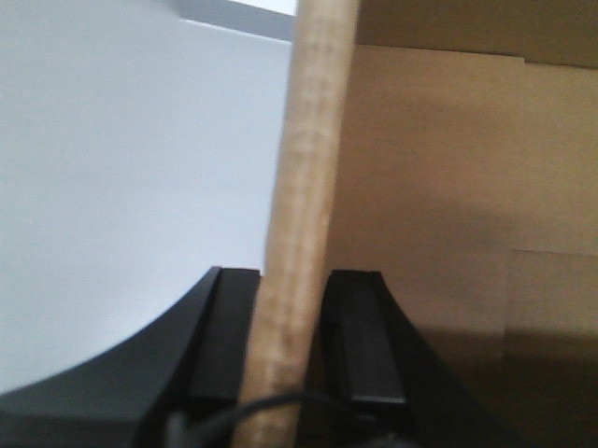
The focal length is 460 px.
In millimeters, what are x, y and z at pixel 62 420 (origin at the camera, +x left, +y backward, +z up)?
(26, -53, -25)

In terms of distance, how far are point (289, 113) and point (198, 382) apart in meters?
0.047

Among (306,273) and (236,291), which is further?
(236,291)

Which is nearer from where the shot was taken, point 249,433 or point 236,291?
point 249,433

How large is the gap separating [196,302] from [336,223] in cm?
20.4

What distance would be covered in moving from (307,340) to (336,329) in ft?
0.054

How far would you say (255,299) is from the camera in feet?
0.285

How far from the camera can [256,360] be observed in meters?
0.072

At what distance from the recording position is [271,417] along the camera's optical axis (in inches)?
2.78

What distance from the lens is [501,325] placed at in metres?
0.288

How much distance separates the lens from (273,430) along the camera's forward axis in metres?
0.071

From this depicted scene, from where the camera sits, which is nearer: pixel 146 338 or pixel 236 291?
pixel 146 338

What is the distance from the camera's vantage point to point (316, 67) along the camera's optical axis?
2.93 inches

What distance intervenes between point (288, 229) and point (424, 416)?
3.3 centimetres

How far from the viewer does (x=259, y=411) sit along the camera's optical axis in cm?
7.0

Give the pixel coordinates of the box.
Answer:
[439, 187]

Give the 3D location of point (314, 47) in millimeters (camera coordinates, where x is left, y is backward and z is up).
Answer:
(-4, -74, 25)

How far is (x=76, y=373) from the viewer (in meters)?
0.067
